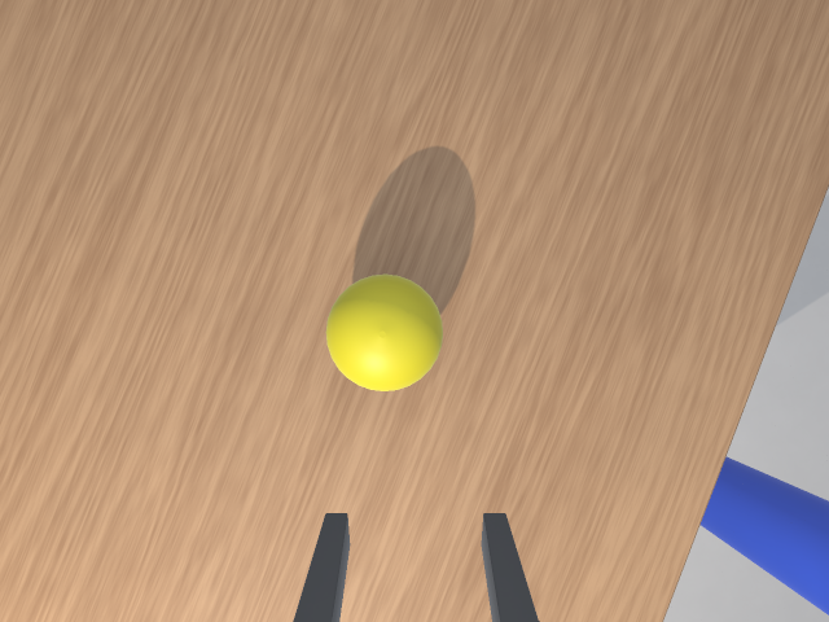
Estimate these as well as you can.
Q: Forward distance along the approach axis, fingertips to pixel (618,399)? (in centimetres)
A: approximately 13.2 centimetres
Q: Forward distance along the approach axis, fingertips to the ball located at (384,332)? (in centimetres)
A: approximately 9.8 centimetres
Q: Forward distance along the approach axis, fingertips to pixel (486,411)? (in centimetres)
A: approximately 12.8 centimetres
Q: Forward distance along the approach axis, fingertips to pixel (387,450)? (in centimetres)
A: approximately 11.9 centimetres
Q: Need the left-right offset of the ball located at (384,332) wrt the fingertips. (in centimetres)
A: 1.3 centimetres to the left
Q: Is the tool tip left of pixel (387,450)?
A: nope
